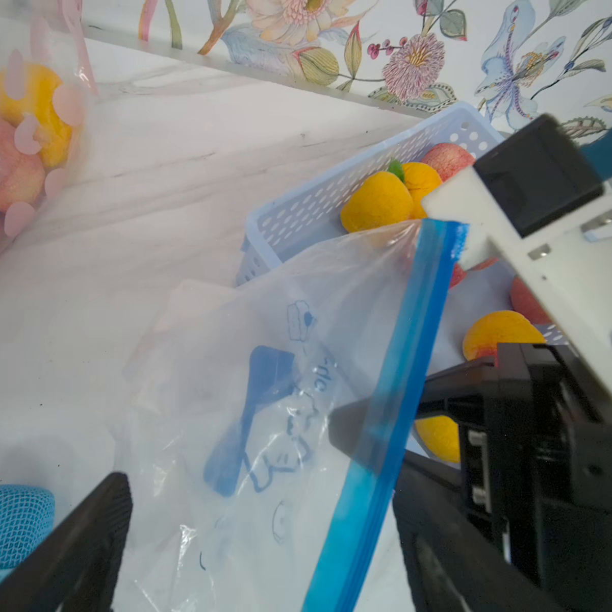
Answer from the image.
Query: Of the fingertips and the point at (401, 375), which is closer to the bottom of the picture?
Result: The fingertips are nearer the bottom of the picture than the point at (401, 375).
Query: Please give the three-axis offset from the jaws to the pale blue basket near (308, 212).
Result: The fingertips need to go 3.8 cm right, 1.5 cm up and 23.7 cm forward.
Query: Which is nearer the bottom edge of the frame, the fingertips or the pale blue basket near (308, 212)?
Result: The fingertips are closer to the bottom edge than the pale blue basket near (308, 212).
